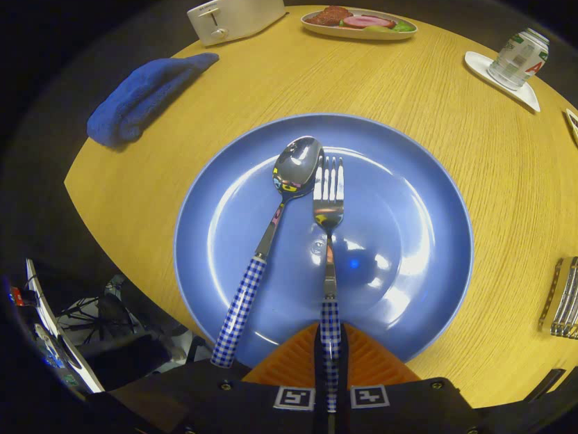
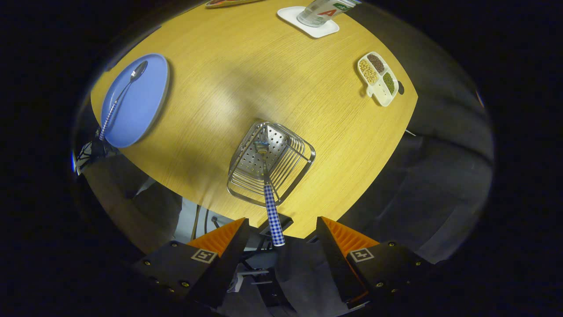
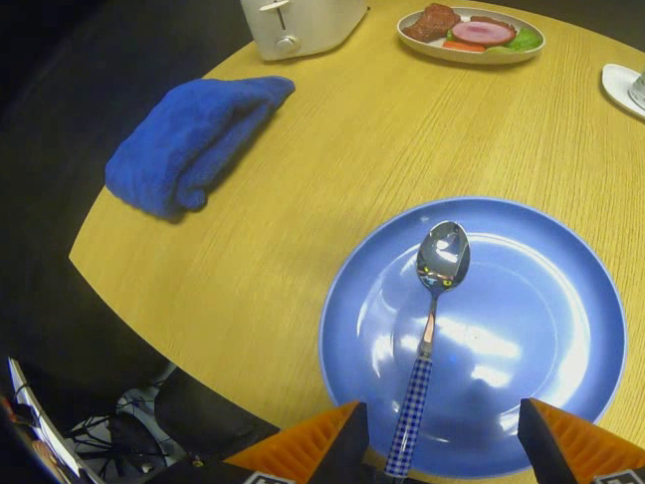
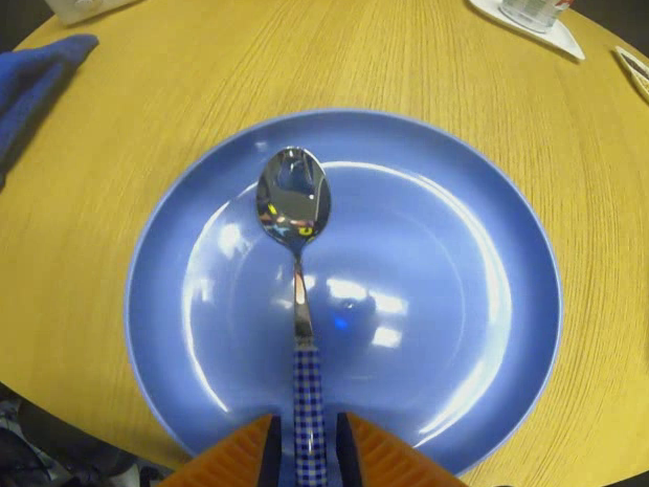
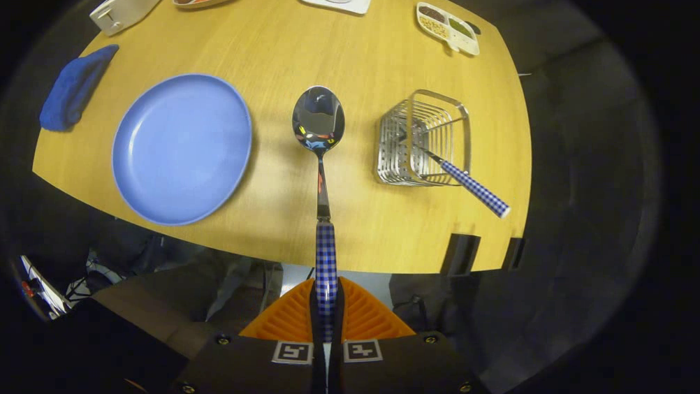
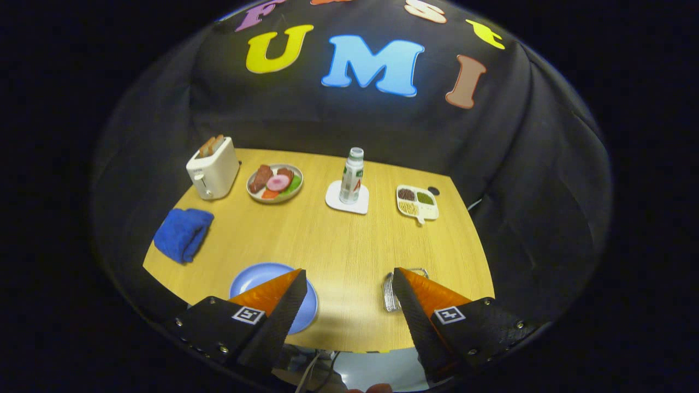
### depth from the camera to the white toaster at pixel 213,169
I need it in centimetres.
~42.7 cm

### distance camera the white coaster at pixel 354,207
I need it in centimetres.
~56.6 cm

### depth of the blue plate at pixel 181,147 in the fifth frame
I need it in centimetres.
~22.8 cm

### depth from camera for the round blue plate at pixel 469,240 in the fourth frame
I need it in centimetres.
~17.0 cm

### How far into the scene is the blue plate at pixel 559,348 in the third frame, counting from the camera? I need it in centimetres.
~16.6 cm

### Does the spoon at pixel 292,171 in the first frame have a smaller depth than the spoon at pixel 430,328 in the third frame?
yes

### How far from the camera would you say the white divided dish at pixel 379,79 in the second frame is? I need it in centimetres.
~23.9 cm

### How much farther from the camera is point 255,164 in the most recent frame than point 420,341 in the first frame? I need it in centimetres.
58.8 cm

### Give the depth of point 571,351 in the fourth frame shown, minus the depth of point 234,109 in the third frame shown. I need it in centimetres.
-13.1 cm

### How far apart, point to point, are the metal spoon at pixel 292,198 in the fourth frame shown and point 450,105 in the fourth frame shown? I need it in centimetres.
~14.1 cm

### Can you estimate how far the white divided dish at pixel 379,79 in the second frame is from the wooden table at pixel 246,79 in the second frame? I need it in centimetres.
~31.6 cm

